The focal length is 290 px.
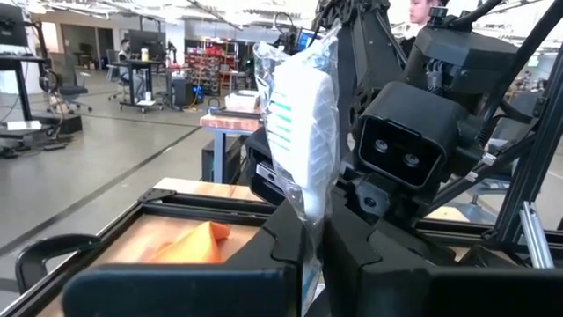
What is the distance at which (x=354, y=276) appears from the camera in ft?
0.201

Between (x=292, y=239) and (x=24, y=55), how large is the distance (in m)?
4.596

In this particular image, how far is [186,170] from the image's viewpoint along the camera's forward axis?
9.985 feet

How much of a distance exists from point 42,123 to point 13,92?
0.589 metres

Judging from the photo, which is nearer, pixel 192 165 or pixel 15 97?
pixel 192 165

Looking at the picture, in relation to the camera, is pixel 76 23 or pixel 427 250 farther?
pixel 76 23

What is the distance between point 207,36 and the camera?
491.7 centimetres

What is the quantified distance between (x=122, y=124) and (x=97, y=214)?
113.87 inches

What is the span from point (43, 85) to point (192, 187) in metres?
4.611

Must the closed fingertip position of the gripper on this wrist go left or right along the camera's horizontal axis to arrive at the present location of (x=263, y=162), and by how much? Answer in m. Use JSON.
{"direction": "left", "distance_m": 0.025}

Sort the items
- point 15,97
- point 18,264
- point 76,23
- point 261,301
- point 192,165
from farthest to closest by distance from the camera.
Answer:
point 76,23
point 15,97
point 192,165
point 18,264
point 261,301

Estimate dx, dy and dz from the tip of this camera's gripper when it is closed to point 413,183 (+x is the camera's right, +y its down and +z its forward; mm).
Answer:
(67, -6, 59)

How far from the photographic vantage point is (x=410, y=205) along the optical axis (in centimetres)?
17.9

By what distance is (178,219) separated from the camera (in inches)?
22.51

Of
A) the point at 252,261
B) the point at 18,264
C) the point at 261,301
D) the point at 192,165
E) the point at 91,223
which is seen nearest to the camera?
the point at 261,301

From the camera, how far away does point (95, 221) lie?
2.027 meters

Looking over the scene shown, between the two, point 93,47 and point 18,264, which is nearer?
point 18,264

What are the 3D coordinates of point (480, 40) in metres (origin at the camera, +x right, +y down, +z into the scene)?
(0.136, -0.083, 0.194)

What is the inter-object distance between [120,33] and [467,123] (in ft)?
19.106

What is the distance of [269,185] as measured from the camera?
22.5 cm

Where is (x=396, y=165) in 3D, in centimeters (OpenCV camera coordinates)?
(6.7, 0.3, 16.8)

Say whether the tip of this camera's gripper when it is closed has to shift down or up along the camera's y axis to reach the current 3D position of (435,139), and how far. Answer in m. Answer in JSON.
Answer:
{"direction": "up", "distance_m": 0.030}

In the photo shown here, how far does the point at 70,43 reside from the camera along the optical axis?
4.623 m

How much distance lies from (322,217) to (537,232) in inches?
24.26

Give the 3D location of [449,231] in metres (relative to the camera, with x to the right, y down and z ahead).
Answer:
(0.351, 0.148, 0.598)

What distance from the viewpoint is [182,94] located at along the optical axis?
16.672 ft

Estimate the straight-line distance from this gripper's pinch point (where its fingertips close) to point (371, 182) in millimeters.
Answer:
85
